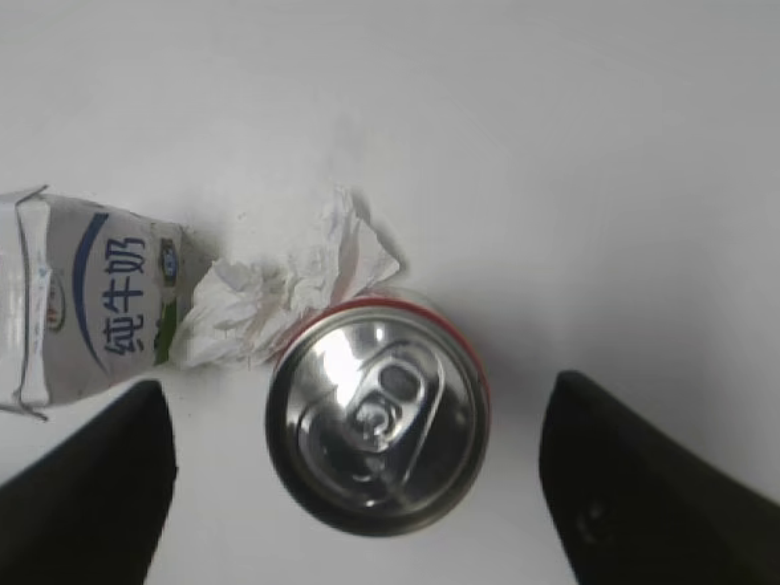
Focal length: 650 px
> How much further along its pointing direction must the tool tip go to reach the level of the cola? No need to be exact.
3 cm
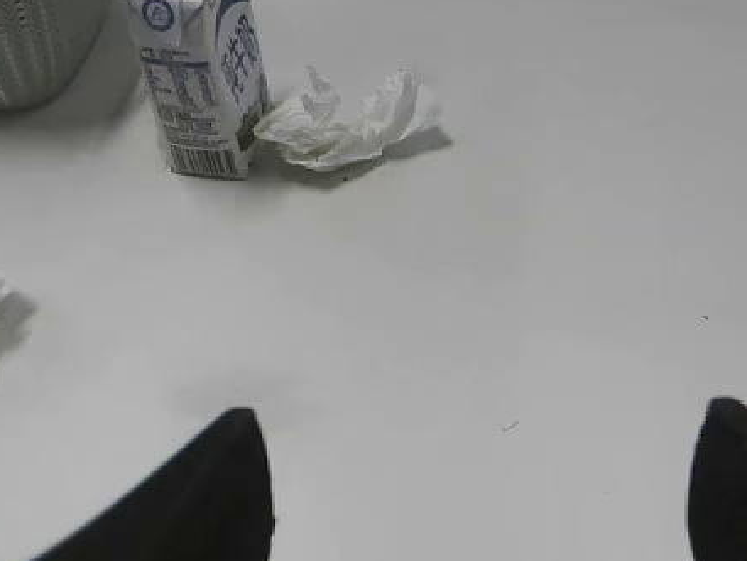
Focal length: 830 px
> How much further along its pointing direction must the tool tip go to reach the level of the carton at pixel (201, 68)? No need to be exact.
29 cm
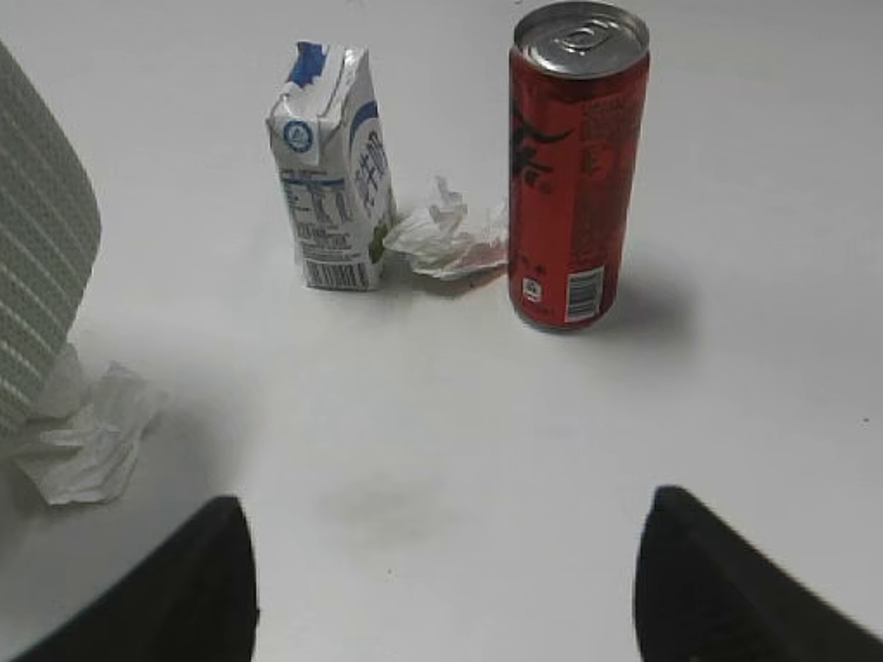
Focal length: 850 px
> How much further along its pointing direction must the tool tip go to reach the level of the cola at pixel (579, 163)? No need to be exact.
25 cm
